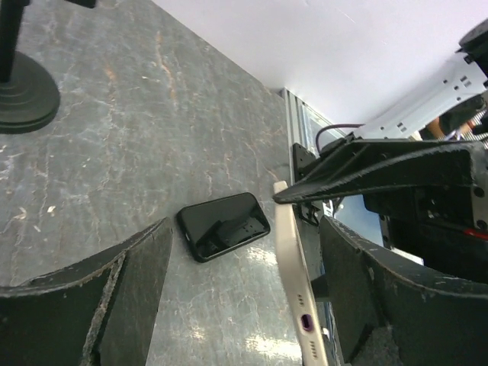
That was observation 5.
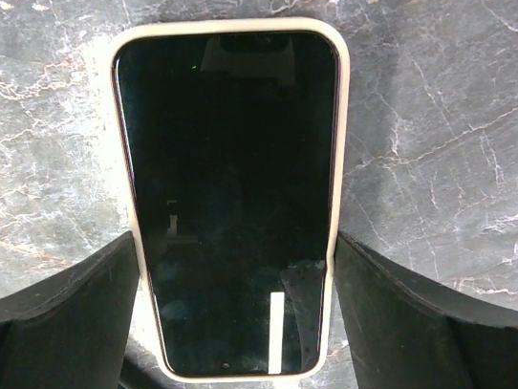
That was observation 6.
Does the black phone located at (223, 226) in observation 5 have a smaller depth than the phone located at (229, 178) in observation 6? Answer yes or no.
no
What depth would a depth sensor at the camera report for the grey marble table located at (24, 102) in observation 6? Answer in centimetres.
~12.9 centimetres
